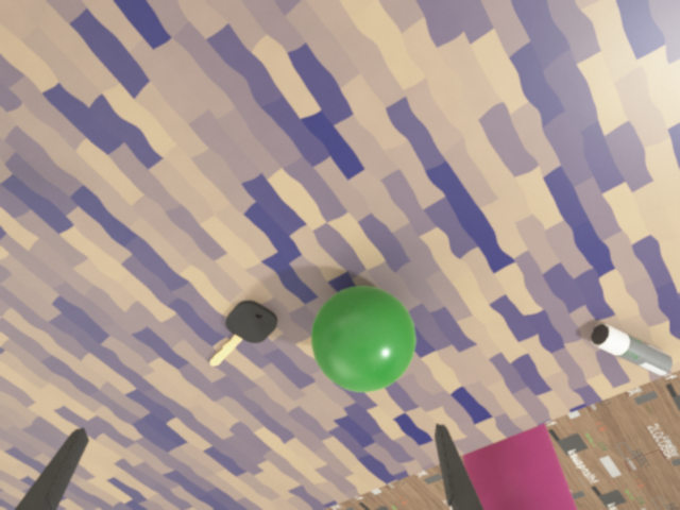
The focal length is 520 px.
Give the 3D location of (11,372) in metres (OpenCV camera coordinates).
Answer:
(-0.218, 0.078, 0.342)

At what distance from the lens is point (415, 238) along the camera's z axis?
0.914ft

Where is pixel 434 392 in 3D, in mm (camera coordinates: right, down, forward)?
(63, 92, 344)

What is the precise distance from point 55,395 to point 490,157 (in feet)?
1.05

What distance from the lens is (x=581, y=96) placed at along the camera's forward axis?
235 mm

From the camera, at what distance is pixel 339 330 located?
0.26 meters

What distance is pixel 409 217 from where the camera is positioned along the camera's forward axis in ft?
0.89

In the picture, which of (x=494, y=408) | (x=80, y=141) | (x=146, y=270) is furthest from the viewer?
(x=494, y=408)

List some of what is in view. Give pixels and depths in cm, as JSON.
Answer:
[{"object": "battery", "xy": [631, 349], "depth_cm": 30.1}, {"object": "ball", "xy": [363, 339], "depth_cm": 25.3}, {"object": "key", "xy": [247, 326], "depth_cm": 31.1}]

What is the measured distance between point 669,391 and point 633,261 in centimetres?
118.3

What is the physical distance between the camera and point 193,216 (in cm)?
27.4

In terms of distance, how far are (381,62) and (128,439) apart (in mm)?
318

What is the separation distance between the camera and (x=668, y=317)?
0.30m

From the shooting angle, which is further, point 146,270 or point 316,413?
point 316,413

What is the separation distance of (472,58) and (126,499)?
41.6 cm

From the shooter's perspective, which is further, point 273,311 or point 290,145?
point 273,311

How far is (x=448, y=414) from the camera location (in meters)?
0.36

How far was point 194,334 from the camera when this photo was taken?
0.32 m
